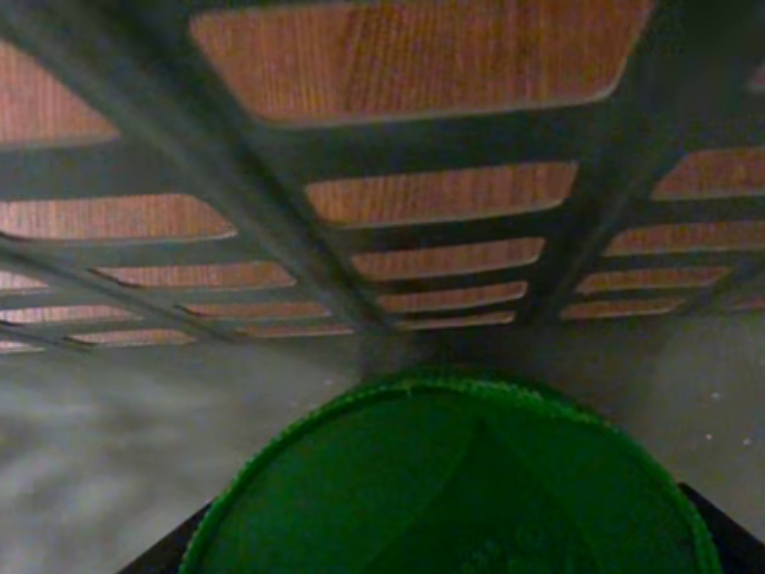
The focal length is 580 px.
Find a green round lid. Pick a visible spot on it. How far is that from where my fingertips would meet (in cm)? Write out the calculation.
Where the fingertips would meet: pixel (454, 522), depth ~ 9.5 cm
Green round lid: pixel (449, 513), depth ~ 7.0 cm
Ahead = object depth - fingertip depth = 7.0 - 9.5 = -2.5 cm
Right of the fingertips ~ 0.0 cm
Down from the fingertips ~ -1.0 cm
Straight-line distance = sqrt(ahead**2 + right**2 + down**2) = sqrt((-2.5)**2 + 0.0**2 + (-1.0)**2) = 2.7 cm
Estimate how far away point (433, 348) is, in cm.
15.2
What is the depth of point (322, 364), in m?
0.150
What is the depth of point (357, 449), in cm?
7.3
